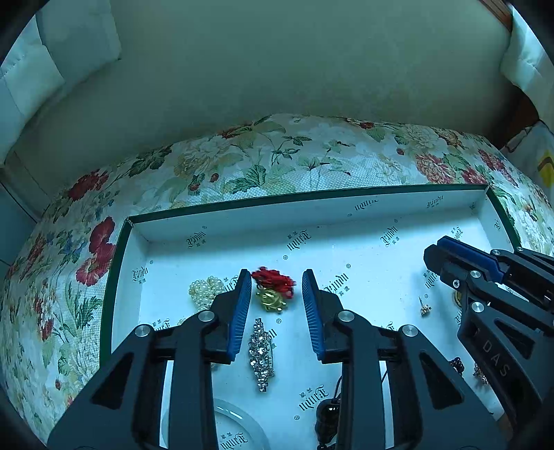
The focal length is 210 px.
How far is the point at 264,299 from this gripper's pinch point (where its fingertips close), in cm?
1.5

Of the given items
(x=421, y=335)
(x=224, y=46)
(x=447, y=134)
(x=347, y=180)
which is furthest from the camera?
(x=447, y=134)

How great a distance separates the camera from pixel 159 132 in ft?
0.922

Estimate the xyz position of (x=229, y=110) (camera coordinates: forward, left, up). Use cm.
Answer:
(28.8, 7.2, 17.4)

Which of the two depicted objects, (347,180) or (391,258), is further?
(347,180)

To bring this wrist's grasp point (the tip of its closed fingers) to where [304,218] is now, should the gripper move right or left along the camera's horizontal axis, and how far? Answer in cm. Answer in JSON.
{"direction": "right", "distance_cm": 1.9}

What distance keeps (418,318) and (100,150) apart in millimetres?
477

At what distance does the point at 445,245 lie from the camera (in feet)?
0.364

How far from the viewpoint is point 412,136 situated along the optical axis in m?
0.255

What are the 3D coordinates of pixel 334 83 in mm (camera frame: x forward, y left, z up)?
(277, -93, 224)

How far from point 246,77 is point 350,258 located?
27.9 centimetres

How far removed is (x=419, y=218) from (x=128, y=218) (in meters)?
0.232

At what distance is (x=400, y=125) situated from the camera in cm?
27.2

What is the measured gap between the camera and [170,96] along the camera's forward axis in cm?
24.6

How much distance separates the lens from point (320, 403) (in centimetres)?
8.4

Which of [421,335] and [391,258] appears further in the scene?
[391,258]

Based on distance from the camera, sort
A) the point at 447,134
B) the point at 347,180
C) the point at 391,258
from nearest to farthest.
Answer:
the point at 391,258, the point at 347,180, the point at 447,134

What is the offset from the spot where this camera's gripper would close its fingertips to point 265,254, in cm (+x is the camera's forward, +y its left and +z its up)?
(1.6, 0.8, 1.3)

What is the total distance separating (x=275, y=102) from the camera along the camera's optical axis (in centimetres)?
29.5

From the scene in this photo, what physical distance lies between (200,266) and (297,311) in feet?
0.244

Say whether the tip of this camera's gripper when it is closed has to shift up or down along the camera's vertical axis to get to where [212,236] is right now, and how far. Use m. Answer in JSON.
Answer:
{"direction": "up", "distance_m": 0.026}

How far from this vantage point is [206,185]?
7.75 inches

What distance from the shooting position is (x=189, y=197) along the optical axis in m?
0.194

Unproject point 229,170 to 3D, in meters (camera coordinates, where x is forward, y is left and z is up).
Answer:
(0.202, 0.046, 0.053)

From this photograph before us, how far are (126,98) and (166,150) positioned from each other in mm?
119

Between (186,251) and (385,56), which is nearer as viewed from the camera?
(186,251)

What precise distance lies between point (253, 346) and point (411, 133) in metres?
0.342
